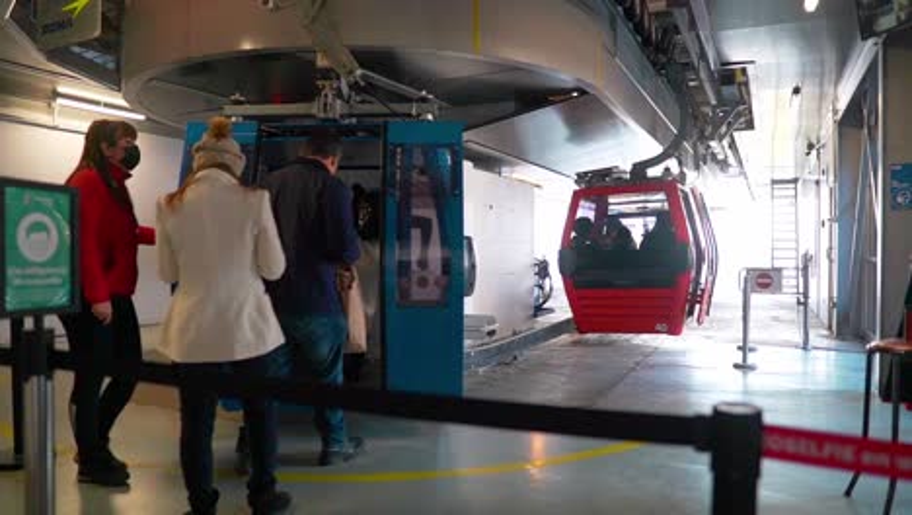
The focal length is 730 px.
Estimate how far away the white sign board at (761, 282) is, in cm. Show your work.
Edge pixels: (746, 274), (782, 274)
Actual span ≈ 36.1 cm
Span in the image = 782 - 746 = 36 px
Distance from the camera = focal length * actual span / span in the image = 730 * 36.1 / 36 = 732.0 cm
